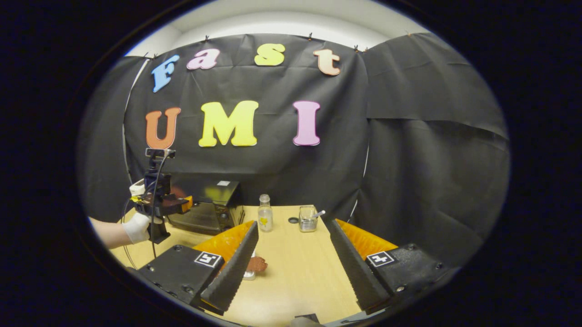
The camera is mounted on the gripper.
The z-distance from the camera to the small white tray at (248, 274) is 29.5 cm.
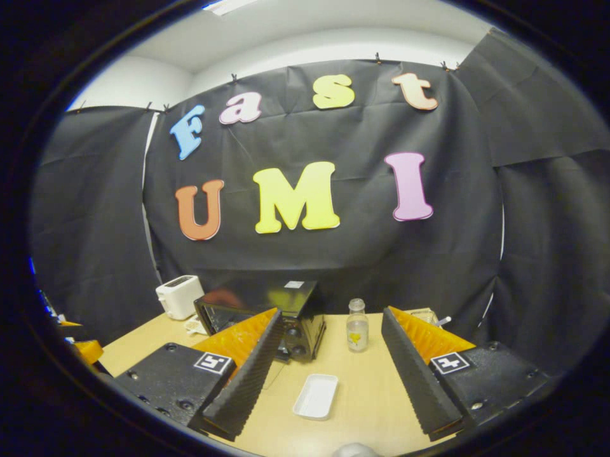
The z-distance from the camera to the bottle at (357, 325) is 41.5 cm.
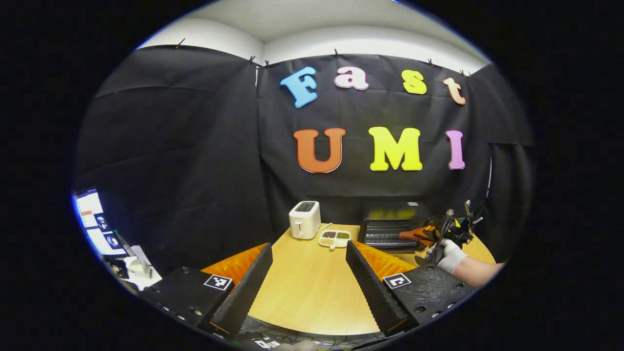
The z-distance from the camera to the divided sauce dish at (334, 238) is 66.7 cm.
